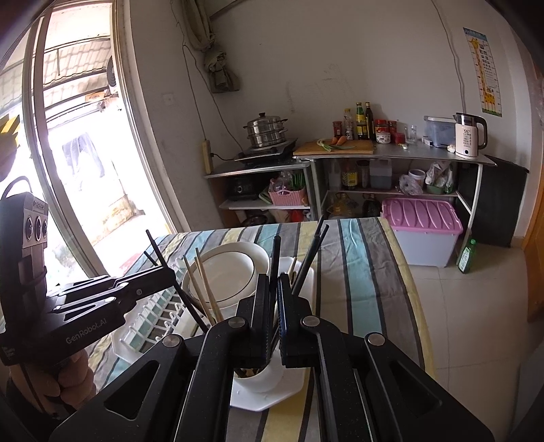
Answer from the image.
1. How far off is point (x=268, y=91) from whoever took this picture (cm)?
133.2 cm.
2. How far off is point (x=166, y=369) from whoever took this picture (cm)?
4.9 cm.
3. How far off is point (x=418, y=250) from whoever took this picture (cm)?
102.7 cm.
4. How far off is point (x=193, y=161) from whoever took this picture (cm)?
127.2 cm.
